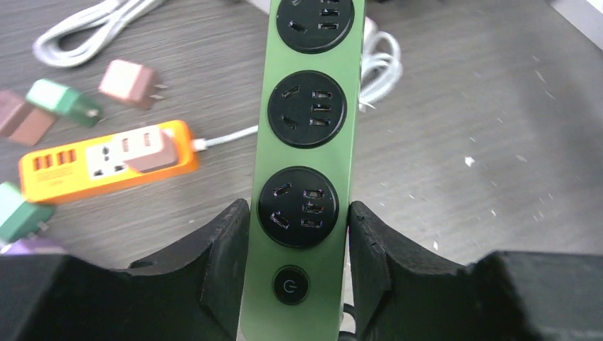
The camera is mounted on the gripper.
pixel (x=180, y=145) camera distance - 30.3 cm.
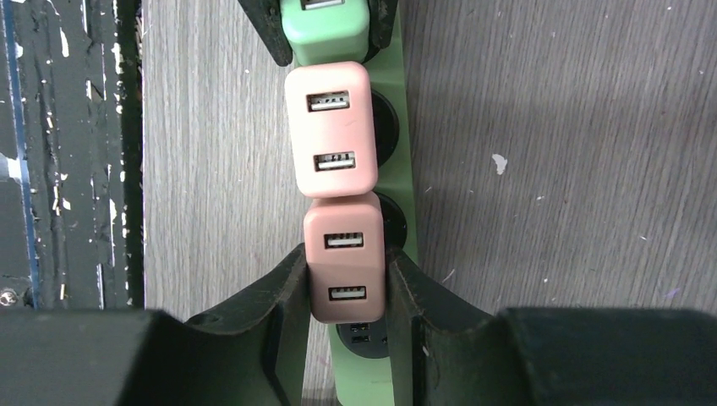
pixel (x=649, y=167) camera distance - 17.6 cm.
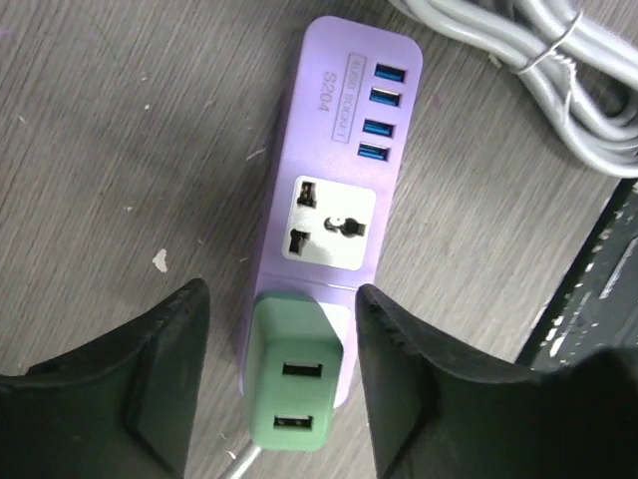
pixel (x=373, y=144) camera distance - 17.4 cm.
